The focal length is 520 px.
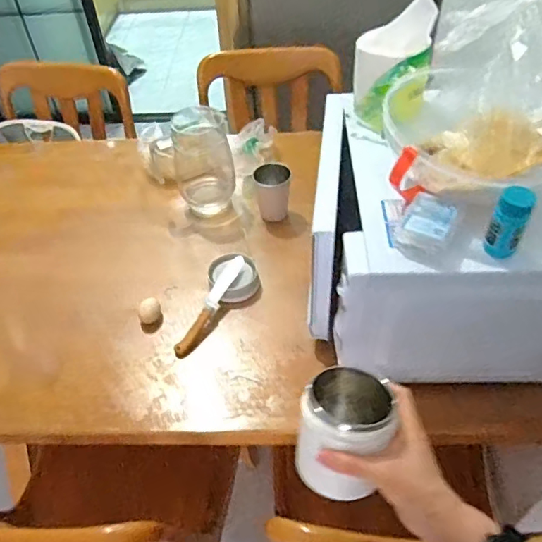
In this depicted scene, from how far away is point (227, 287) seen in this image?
929 millimetres

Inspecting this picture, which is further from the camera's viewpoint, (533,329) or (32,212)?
(32,212)

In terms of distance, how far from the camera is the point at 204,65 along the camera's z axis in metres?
1.519

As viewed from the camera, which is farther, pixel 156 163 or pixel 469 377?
pixel 156 163

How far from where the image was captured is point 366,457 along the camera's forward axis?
0.479 metres

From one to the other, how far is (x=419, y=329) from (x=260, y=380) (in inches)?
10.85

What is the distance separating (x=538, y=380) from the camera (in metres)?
0.794

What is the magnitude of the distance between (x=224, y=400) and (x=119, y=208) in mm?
535

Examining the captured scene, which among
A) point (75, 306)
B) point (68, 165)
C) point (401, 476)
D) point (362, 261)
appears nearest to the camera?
point (401, 476)

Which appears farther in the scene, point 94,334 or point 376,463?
point 94,334

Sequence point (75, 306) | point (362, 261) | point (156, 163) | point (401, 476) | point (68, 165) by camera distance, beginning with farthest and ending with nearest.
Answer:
point (68, 165) → point (156, 163) → point (75, 306) → point (362, 261) → point (401, 476)

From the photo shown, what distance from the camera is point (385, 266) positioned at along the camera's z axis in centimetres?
64.9

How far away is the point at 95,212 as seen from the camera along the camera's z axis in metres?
1.150

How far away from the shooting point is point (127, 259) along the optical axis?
1.037 m

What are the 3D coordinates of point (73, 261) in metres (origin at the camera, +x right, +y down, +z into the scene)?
(-0.397, -0.017, 1.040)

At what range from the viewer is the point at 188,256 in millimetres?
1043

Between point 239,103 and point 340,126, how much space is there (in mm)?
798

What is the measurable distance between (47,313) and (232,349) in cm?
35.8

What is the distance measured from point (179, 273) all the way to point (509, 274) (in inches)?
23.38

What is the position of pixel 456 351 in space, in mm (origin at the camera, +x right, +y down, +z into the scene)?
(271, 119, 772)

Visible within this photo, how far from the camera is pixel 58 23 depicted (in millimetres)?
2519

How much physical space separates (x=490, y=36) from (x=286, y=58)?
0.924 metres

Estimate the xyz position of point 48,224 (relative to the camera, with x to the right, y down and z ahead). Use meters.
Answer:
(-0.493, -0.101, 1.146)
